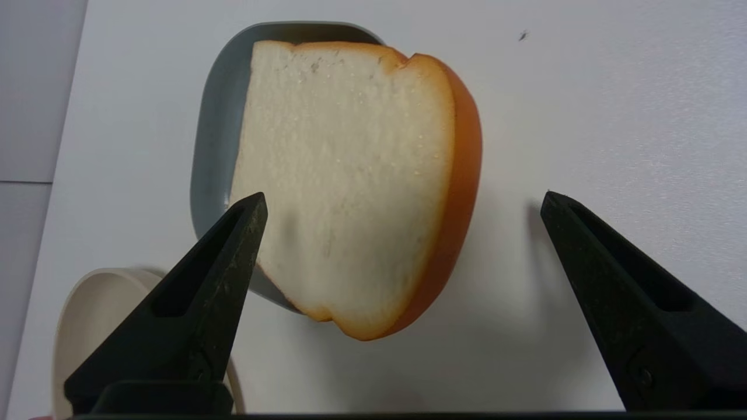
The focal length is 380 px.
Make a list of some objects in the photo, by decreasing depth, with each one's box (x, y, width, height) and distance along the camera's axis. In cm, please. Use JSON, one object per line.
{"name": "beige cup", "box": [52, 268, 110, 152], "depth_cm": 30.4}
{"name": "gray plate", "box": [190, 22, 193, 290], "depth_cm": 21.3}
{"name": "white bread slice", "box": [230, 41, 251, 299], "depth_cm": 13.4}

